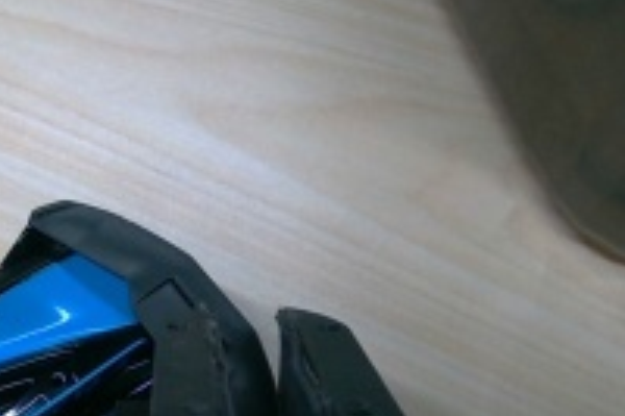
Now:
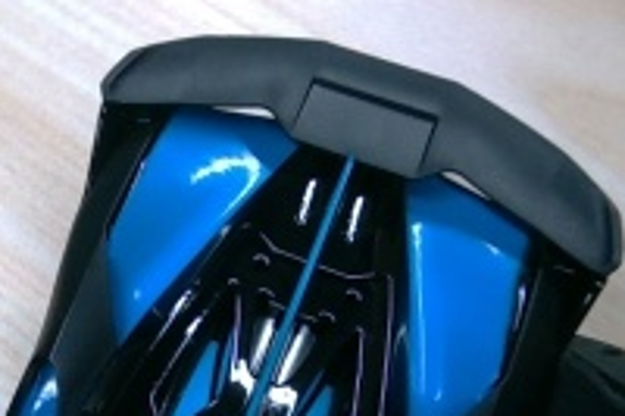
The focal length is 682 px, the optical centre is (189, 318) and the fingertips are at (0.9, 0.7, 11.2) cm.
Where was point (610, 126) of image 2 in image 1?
[247, 126]
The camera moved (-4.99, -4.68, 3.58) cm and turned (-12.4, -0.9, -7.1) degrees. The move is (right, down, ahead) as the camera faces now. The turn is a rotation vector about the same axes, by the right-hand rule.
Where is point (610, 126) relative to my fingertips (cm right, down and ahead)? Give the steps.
Same point in image 1: (247, 126)
Lens distortion: small
Corrected for the turn = (247, 126) rotated by (12.4, 0.9, 7.1) degrees = (299, -36)
Disparity in x = 299 − 610 = -311 px
Pixels from centre = 299 − 189 = 110 px
Depth = (focal length × move right − pixels from centre × move ahead) ÷ disparity = (682 × (-4.99) − 110 × 3.58) ÷ (-311) = (-3403.18 − 393.8) ÷ (-311) = -3796.98 ÷ (-311) = 12.2 cm
Right of the camera = (x − centre x) × depth ÷ focal length = (610 − 189) × 12.2 ÷ 682 = 7.5 cm
Down from the camera = (y − centre y) × depth ÷ focal length = (126 − 318) × 12.2 ÷ 682 = -3.4 cm
From the fingertips = (right, down, depth) − fingertips = (7.5, -3.4, 12.2) − (0.9, 0.7, 11.2) = (6.6, -4.1, 1.0) cm
Would closing now pinch that exact spot? no
